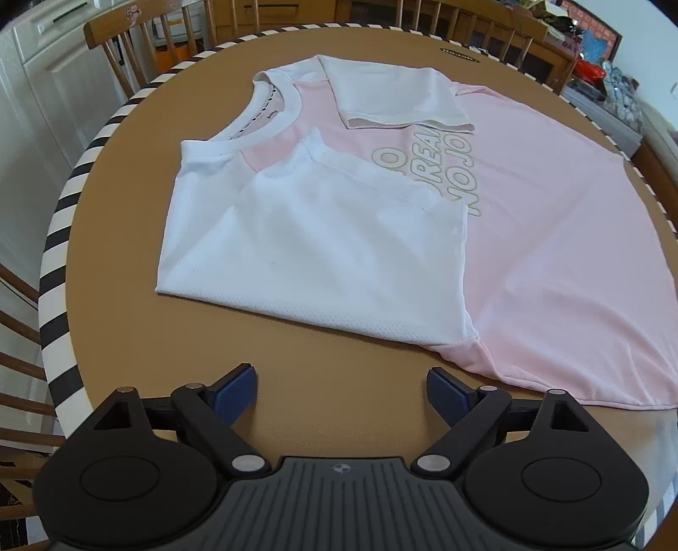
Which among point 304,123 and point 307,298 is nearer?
point 307,298

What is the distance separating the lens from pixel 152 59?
29.02 inches

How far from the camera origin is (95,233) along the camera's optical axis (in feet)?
0.638

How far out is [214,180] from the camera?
21.7 cm

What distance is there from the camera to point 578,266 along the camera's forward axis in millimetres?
216

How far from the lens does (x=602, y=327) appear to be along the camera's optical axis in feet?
0.629

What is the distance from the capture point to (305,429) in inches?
6.04

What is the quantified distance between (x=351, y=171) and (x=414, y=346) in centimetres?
13.9

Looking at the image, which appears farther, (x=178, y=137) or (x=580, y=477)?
(x=178, y=137)

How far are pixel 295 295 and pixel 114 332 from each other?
0.120 m

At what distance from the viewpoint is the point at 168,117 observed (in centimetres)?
26.5

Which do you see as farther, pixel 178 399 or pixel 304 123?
pixel 304 123

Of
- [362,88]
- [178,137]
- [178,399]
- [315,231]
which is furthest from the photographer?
[362,88]

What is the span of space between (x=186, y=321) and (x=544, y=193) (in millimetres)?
327

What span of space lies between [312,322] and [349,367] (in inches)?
1.26

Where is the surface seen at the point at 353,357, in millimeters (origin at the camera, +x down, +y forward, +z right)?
(32, 173, 9)

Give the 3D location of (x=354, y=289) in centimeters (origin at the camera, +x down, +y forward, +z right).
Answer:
(-0.5, 18.4, 1.1)

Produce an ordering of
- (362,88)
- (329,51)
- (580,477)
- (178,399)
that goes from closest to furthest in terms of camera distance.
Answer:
(580,477), (178,399), (362,88), (329,51)

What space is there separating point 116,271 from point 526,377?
0.282 meters

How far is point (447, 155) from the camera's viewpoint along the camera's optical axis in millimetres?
256

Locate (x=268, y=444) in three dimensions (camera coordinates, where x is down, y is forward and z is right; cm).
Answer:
(7.4, 14.8, -3.5)

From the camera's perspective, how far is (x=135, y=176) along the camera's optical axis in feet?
0.732
